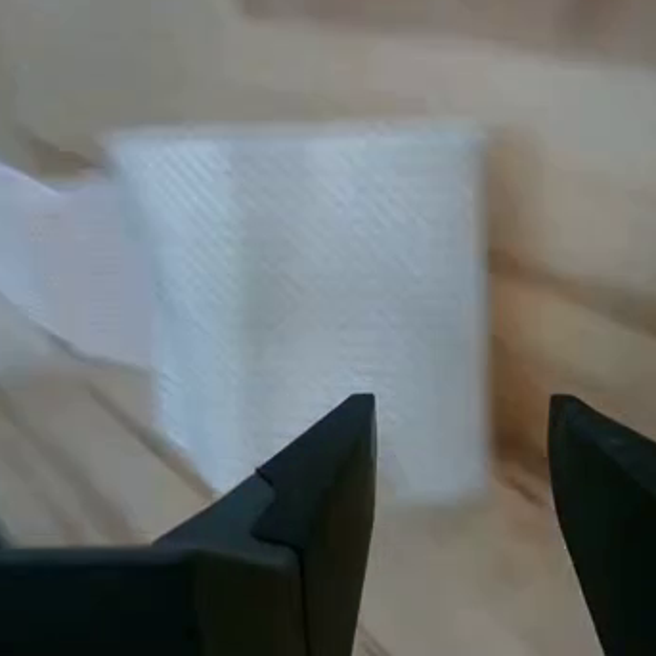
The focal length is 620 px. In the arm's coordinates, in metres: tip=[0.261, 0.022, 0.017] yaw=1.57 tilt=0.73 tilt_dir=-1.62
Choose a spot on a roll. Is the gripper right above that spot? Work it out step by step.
Roll: at (303, 293)
Where the gripper would land: (544, 372)
Gap right in the picture ≈ -0.053 m
Gap up in the picture ≈ 0.011 m
Picture right, in the arm's axes = (cos(yaw), sin(yaw)) = (cos(1.57), sin(1.57)) = (0.001, 1.000)
Picture up, in the arm's axes = (-sin(yaw), cos(yaw)) = (-1.000, 0.001)
Move = gap right × picture right + gap up × picture up = -0.053 × (0.001, 1.000) + 0.011 × (-1.000, 0.001) = (-0.011, -0.053) m
Target = tip + move = (0.261, 0.022) + (-0.011, -0.053) = (0.250, -0.031) m
Distance to move = √((-0.011)² + (-0.053)²) = 0.054 m
Lined up (within 0.02 m)? 0.054 ≥ 0.02, so no
